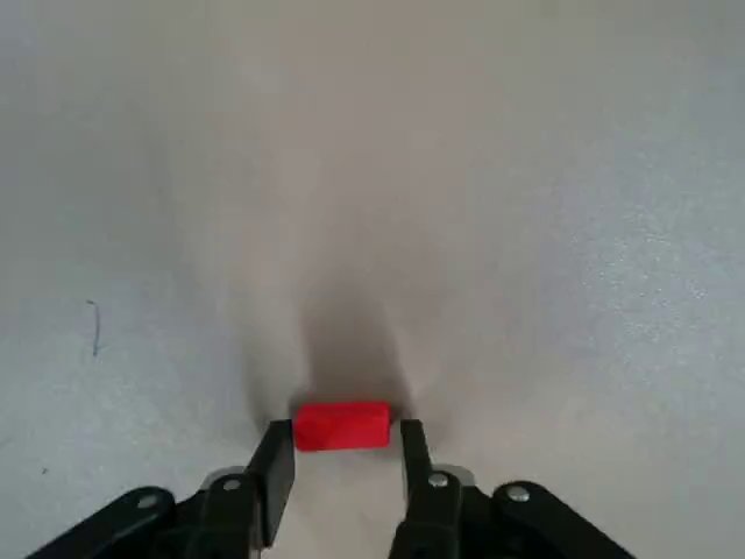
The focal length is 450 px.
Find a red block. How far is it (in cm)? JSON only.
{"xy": [347, 425], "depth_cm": 14.9}
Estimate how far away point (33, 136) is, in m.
0.146
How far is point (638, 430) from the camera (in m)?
0.157
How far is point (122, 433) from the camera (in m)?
0.164
